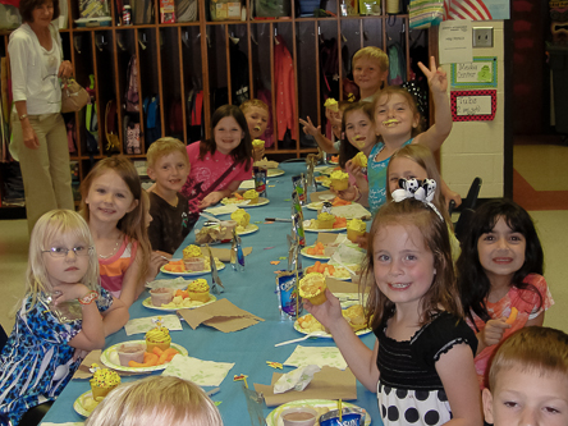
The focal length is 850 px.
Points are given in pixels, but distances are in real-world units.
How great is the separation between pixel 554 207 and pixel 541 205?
14 cm

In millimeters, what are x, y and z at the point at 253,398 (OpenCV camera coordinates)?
(-67, 412, 1869)

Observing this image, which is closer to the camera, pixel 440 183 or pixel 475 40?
pixel 440 183

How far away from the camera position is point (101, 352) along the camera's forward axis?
246 cm

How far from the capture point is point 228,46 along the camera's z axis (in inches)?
298

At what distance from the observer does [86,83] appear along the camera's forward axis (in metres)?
7.79

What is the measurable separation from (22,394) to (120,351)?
14.8 inches

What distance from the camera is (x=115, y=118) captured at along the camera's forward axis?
7.82 m

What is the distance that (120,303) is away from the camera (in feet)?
9.19

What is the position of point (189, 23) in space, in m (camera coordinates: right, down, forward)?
(-0.82, -1.65, 7.40)

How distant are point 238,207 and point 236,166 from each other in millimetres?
573

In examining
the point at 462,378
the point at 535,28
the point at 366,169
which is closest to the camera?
the point at 462,378

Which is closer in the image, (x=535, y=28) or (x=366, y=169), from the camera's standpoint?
(x=366, y=169)

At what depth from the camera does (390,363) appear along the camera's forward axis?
2.09 meters

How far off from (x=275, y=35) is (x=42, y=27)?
245 cm

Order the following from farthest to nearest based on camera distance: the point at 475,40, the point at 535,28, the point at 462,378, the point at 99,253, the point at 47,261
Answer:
1. the point at 535,28
2. the point at 475,40
3. the point at 99,253
4. the point at 47,261
5. the point at 462,378

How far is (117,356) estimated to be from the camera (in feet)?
7.93

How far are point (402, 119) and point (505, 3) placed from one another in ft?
11.8

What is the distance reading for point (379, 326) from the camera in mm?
2213

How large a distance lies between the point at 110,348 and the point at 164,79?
20.1 ft

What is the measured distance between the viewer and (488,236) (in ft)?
8.85

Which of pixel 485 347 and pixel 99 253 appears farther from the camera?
pixel 99 253

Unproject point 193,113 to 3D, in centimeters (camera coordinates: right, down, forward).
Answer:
(-82, -91, 771)
